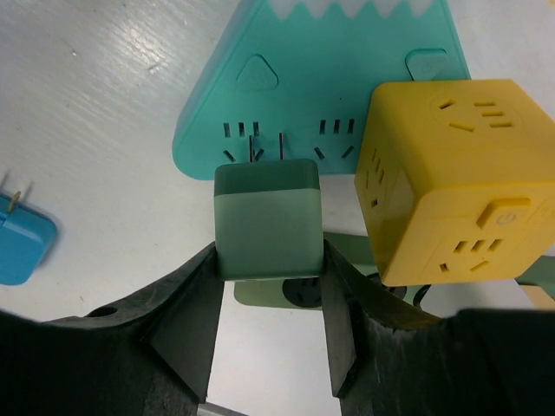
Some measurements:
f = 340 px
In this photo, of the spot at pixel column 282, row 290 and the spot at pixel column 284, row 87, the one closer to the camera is the spot at pixel column 284, row 87.
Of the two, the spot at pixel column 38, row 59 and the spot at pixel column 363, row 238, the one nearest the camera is the spot at pixel column 38, row 59.
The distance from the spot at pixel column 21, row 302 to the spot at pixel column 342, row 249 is 9.4 inches.
